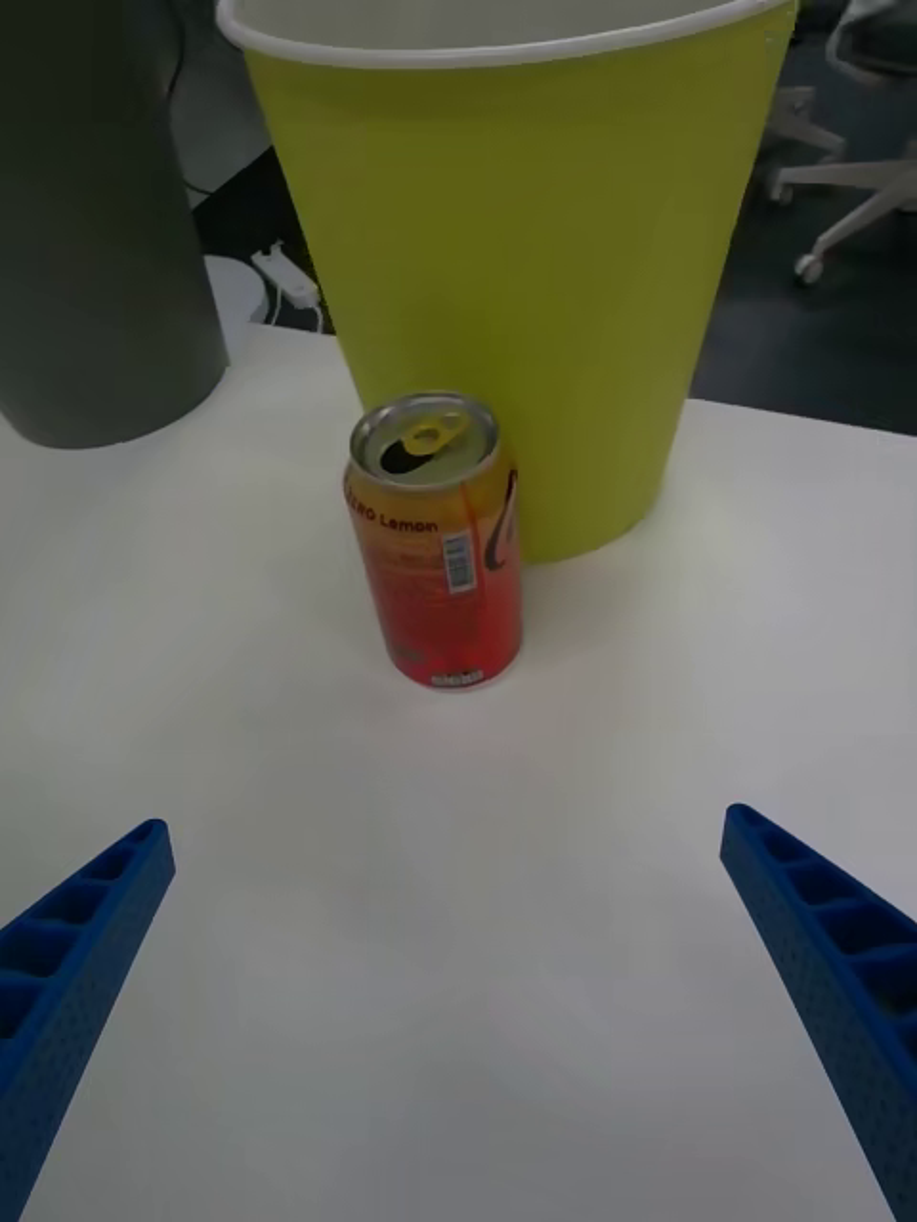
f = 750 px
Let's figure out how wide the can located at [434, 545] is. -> It's about 6.0 cm across.
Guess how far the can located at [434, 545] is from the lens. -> I'd estimate 26.2 cm.
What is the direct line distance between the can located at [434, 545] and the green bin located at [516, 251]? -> About 10.2 cm.
